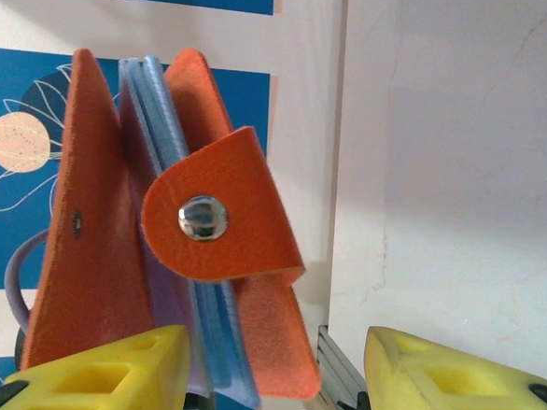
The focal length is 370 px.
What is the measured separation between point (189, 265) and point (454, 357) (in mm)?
57

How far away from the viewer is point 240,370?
0.089 metres

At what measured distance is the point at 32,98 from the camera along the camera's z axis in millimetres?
632

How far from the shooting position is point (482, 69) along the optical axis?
0.330m

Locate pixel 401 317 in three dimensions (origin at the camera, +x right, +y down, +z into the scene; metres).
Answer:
(0.157, 0.137, 0.445)

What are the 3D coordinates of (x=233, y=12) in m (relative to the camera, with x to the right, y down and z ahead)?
(-0.073, -0.353, 0.675)

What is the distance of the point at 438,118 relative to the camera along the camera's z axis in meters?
0.392

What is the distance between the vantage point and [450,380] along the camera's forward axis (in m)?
0.072

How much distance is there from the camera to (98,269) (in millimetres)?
103

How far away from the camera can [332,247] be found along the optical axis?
0.711 metres

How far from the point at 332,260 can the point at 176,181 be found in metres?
0.641

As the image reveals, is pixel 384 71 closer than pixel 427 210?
No

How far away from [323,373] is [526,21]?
639 mm

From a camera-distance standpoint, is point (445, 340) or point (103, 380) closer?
point (103, 380)

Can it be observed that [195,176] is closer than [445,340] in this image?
Yes

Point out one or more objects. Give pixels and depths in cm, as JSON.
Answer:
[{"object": "snap button", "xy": [203, 218], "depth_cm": 7.7}]

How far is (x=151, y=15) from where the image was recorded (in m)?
0.650

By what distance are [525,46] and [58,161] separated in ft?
2.244
